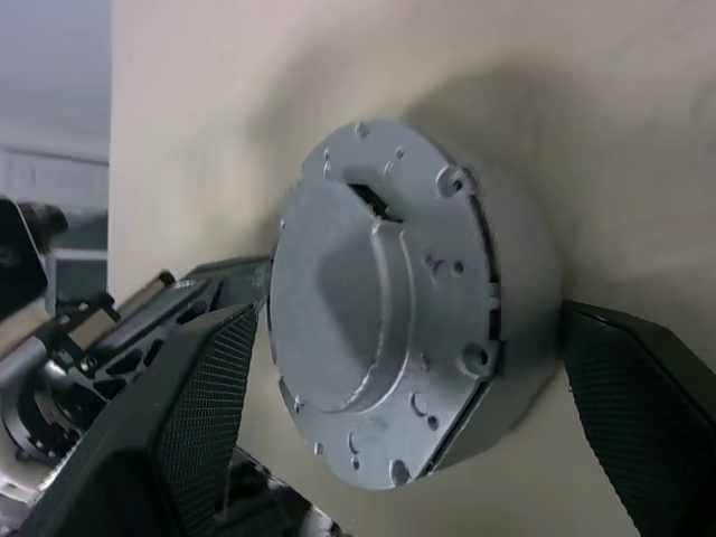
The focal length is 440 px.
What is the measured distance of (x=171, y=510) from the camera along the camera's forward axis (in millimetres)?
60

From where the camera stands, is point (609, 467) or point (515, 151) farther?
point (515, 151)

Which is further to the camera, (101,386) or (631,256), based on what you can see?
(101,386)

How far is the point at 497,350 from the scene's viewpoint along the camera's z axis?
81 mm

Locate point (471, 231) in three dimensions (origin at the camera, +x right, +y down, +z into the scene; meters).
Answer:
(0.022, -0.007, 0.082)

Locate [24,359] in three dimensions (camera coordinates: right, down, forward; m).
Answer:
(-0.108, 0.030, 0.144)

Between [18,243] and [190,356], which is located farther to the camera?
[18,243]

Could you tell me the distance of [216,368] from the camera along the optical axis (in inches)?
3.04

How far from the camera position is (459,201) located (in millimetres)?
84

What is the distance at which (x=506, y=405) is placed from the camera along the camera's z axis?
9.1cm

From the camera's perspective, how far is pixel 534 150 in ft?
0.39

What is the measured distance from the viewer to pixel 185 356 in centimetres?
7.1

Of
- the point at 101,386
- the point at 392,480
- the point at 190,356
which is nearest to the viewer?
the point at 190,356

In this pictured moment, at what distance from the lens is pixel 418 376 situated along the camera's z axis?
91 millimetres

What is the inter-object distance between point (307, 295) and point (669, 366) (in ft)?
0.27

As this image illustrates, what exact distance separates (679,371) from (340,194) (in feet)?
0.26

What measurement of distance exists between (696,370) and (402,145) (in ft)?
0.22

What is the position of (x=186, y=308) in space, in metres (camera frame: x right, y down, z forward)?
(-0.053, 0.012, 0.139)

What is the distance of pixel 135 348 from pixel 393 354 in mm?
92

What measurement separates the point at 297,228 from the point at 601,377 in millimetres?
85

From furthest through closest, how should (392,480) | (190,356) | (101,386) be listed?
(101,386) → (392,480) → (190,356)

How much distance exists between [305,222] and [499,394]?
0.226 feet

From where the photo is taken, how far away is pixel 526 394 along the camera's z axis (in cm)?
9.5
